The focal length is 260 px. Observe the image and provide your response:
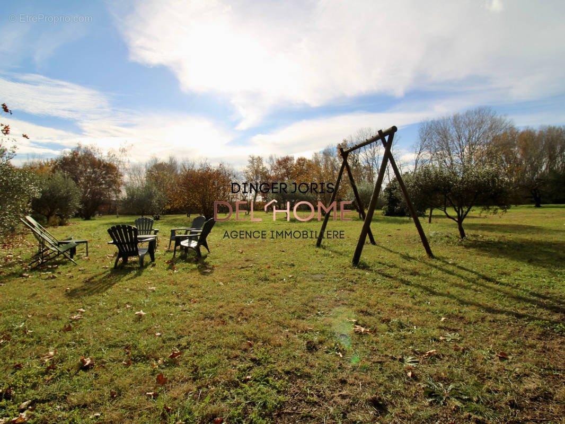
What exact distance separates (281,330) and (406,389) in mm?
1617

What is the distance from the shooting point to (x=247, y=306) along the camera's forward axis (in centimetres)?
439

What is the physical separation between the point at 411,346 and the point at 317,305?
1562mm

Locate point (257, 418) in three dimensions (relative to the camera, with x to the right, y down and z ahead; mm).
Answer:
(-210, 1721, 2207)

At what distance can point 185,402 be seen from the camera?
2357 mm

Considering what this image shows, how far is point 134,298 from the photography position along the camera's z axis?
470 cm

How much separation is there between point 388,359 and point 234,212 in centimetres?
2406

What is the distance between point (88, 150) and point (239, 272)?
1601 inches

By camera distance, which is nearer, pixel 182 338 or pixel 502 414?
pixel 502 414

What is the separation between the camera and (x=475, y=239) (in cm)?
984

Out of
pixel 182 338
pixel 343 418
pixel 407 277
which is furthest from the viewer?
pixel 407 277

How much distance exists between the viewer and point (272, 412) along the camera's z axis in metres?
2.28

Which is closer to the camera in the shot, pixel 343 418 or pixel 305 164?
pixel 343 418

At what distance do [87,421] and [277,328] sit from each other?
2131 mm

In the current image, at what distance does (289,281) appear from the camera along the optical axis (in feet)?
18.7

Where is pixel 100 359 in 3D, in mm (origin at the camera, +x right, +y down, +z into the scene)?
(-2063, 1667, 3000)

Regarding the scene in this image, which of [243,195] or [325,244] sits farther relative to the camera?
[243,195]

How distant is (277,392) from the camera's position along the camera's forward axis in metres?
2.50

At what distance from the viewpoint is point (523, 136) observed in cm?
3731

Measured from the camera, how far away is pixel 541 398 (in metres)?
2.38

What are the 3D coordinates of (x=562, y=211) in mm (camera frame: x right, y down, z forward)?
(22742, -22, 21531)

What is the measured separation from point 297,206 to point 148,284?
18075 millimetres

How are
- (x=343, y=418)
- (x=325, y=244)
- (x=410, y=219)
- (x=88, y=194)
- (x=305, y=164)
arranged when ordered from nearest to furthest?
1. (x=343, y=418)
2. (x=325, y=244)
3. (x=410, y=219)
4. (x=88, y=194)
5. (x=305, y=164)
